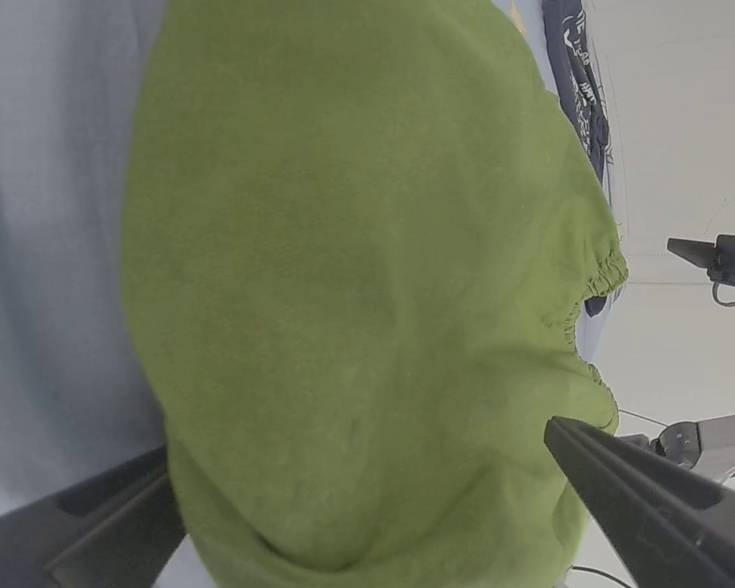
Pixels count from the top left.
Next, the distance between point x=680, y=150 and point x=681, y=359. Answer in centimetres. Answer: 54.3 cm
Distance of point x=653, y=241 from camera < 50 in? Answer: Yes
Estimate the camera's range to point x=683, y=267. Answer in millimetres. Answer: 645 mm
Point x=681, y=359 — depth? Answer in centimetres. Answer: 68.6 cm
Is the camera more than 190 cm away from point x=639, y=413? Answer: No
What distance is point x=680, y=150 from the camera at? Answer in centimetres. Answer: 58.0 cm
